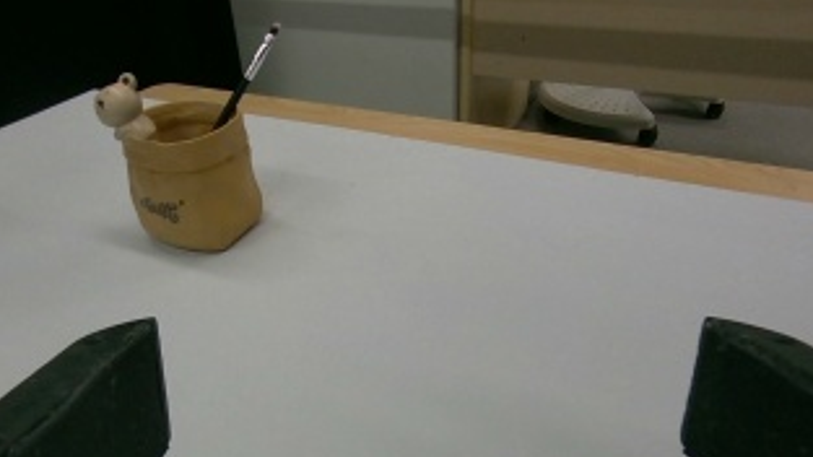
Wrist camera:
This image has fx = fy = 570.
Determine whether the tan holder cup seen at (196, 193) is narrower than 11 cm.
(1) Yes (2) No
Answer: (1) Yes
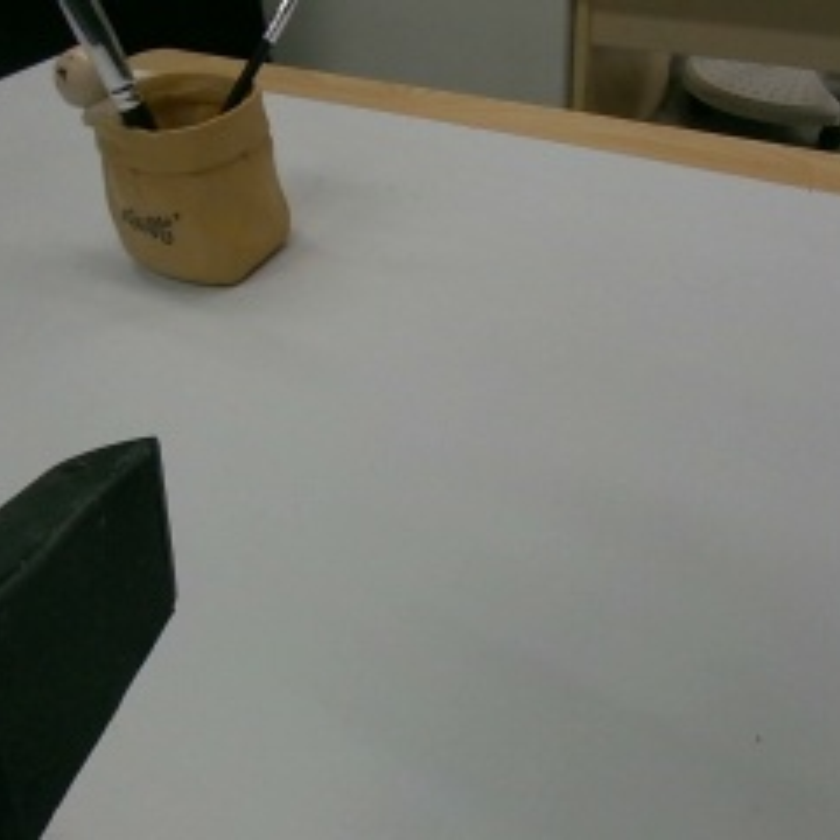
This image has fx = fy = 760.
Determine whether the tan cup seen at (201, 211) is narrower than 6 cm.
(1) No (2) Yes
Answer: (1) No
